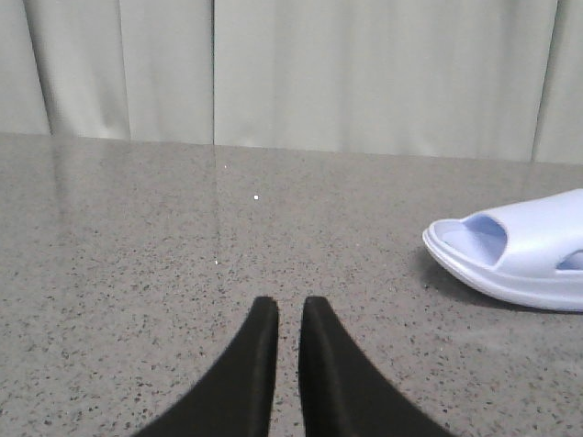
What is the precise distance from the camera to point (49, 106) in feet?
2.099

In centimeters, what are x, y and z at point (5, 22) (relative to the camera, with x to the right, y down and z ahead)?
(-38.3, -26.2, 60.0)

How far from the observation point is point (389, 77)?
59.5 cm

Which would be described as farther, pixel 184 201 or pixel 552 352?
pixel 184 201

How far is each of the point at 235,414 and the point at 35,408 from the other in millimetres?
188

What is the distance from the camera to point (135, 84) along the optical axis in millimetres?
614

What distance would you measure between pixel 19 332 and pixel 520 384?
0.269 meters

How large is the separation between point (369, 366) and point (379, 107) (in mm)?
568

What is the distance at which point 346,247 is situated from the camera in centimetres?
36.7

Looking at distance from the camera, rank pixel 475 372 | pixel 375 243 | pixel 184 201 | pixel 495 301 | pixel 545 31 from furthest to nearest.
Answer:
pixel 545 31 > pixel 184 201 > pixel 375 243 > pixel 495 301 > pixel 475 372

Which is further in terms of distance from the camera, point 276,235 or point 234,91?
point 234,91

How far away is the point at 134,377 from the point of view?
0.752ft

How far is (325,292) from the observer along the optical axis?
306 mm

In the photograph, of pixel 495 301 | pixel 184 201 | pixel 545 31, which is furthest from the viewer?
pixel 545 31

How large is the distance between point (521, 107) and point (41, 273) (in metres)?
0.576

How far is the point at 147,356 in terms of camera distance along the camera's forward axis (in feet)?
0.798

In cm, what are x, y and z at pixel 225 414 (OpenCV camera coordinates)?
(-0.9, 2.8, 6.6)

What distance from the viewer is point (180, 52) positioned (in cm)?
59.1

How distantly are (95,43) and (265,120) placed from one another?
24.5cm

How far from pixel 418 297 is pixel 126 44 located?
1.653ft

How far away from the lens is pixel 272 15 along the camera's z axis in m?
0.565

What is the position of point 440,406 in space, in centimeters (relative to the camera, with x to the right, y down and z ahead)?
(7.1, 8.9, 22.1)

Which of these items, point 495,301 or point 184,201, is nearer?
point 495,301
